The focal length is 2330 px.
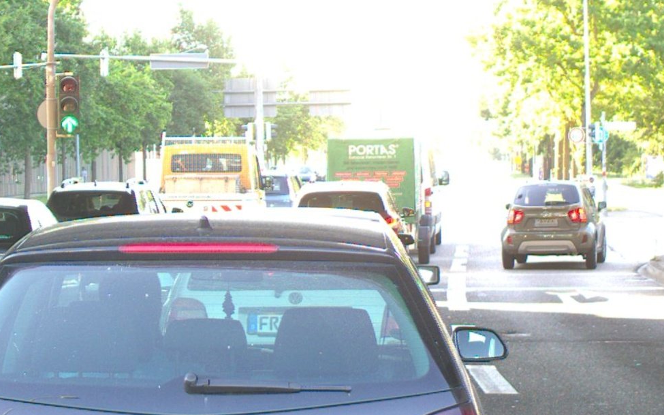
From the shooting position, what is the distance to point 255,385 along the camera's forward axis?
5.66m

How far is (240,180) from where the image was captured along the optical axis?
4554 centimetres

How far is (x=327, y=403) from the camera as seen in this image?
18.2 feet

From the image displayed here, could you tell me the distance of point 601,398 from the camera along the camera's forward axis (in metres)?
17.4

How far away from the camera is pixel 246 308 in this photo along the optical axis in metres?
5.78
